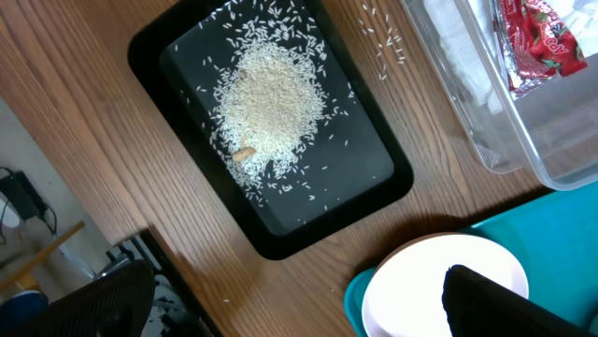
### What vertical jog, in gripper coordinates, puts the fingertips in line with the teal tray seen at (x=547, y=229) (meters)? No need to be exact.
0.14 m down

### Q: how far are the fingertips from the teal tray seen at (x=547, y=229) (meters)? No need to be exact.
Approx. 0.38 m

